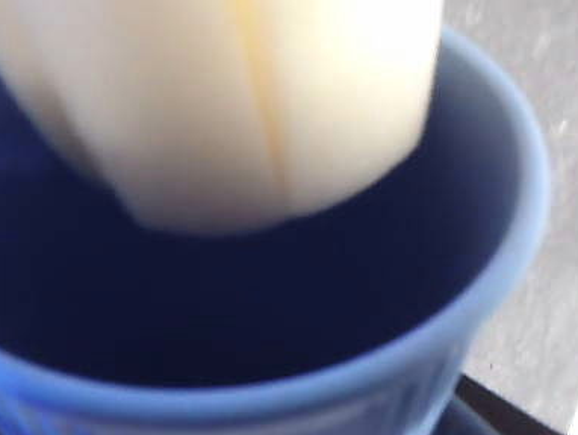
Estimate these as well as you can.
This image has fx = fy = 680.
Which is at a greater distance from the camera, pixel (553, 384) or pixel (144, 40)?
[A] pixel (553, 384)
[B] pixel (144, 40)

[A]

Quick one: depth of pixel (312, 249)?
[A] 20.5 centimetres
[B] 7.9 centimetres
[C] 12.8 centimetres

[C]

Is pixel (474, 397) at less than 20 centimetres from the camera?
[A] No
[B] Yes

[B]

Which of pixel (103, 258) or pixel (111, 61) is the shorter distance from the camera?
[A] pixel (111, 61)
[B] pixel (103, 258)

[A]

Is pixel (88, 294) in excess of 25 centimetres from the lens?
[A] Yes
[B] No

[B]

